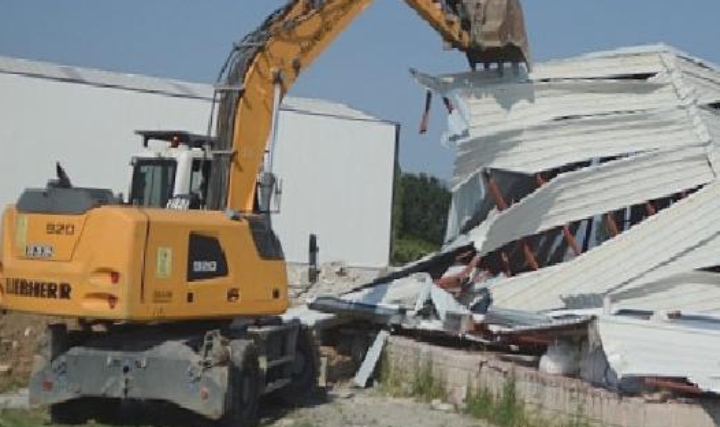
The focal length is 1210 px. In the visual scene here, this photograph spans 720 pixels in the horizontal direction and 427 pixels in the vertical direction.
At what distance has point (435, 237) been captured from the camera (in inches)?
2502

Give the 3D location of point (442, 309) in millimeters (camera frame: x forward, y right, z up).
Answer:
(19397, 1330, -1550)

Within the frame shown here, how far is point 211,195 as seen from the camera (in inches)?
618

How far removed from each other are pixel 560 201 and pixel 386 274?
162 inches

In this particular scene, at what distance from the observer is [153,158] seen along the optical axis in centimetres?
1552

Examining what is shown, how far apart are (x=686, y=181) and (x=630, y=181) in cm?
92

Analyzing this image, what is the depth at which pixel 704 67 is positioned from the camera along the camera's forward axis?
20926mm

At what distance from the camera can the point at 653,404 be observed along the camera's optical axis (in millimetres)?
14294

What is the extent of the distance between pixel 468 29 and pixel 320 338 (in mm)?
5868

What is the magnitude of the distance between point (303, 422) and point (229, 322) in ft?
5.55

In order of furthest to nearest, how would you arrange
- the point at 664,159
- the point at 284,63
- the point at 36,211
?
the point at 664,159 → the point at 284,63 → the point at 36,211

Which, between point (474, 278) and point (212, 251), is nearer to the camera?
point (212, 251)

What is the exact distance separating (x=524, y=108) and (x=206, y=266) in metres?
8.95

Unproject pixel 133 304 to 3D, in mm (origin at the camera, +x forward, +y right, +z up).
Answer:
(13386, -2520, -1012)

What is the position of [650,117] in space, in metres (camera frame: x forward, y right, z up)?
(20.40, 4.89, 1.62)

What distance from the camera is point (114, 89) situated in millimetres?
38341

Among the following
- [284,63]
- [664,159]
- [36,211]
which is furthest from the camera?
[664,159]

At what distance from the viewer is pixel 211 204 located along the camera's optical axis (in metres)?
15.6

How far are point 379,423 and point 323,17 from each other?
6.00 metres

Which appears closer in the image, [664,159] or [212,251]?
[212,251]

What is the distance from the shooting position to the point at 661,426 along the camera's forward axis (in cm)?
1423

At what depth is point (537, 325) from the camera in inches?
673
